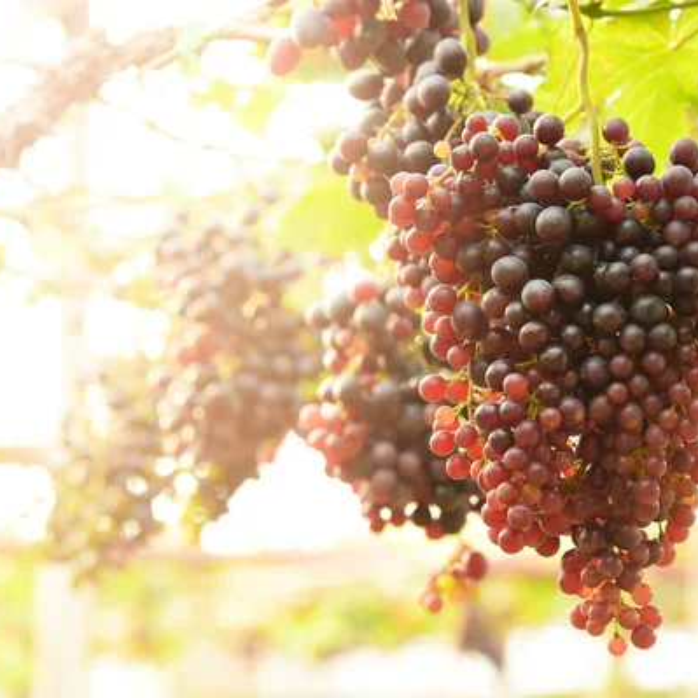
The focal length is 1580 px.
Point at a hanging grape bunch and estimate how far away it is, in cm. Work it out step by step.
Position in the image: (572, 345)
Endpoints: (536, 119), (620, 649)
Apparent size = sqrt((620 - 536)**2 + (649 - 119)**2) = 537 px
Physical size ~ 23.5 cm
Distance from the camera = focal length * physical size / apparent size = 1580 * 23.5 / 537 = 69.1 cm
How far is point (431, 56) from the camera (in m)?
0.816
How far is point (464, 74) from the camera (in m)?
0.804
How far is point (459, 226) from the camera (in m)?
0.706
